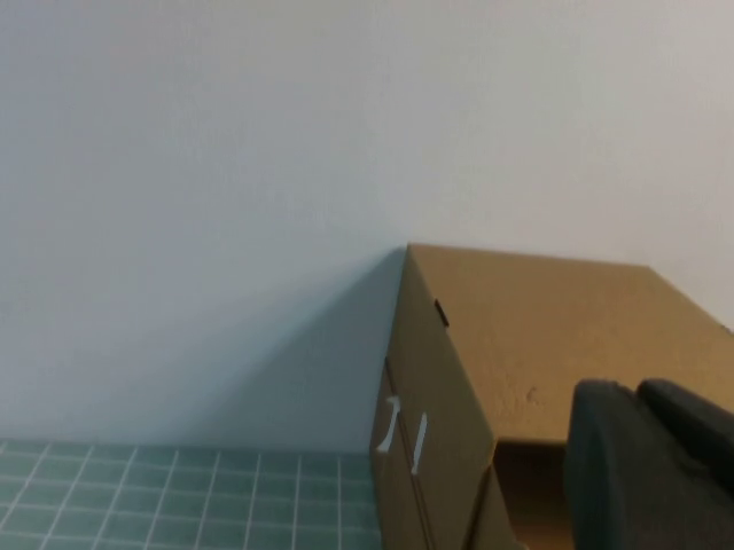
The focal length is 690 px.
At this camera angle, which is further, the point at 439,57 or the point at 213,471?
the point at 213,471

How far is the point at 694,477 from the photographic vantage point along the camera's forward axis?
8.5 centimetres

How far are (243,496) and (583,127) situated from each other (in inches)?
18.89

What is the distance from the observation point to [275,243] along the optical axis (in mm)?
644

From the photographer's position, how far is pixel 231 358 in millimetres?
699

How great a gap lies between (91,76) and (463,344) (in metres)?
0.369

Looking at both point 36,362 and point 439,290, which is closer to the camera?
point 439,290

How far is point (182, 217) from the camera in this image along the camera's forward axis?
62.8cm

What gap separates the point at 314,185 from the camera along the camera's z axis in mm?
621

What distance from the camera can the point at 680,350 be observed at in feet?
1.714

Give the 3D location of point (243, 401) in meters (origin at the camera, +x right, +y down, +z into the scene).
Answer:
(-0.121, 0.123, 0.725)

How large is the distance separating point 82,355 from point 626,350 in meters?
0.500

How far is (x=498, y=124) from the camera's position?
60.7 cm

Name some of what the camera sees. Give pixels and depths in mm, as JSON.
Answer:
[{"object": "box", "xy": [539, 345], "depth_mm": 497}]

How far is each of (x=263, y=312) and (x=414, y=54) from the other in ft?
0.911

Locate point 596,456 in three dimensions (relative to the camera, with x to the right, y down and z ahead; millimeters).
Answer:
(34, 25, 99)

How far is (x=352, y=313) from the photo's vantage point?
2.244 feet
